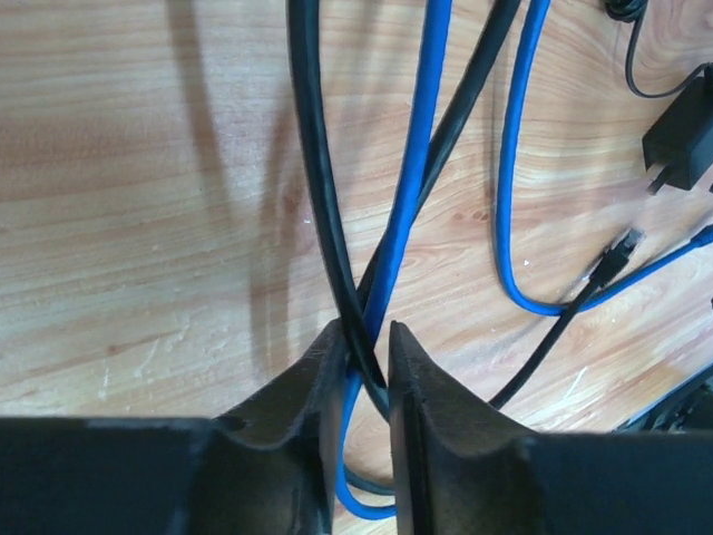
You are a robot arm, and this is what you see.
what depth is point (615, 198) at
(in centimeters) 27cm
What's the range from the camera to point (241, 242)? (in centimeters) 15cm
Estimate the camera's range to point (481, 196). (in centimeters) 20cm
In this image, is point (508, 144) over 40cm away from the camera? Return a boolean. False
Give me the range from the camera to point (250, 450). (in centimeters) 3cm
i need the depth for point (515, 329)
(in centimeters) 27cm
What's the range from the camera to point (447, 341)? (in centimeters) 24cm
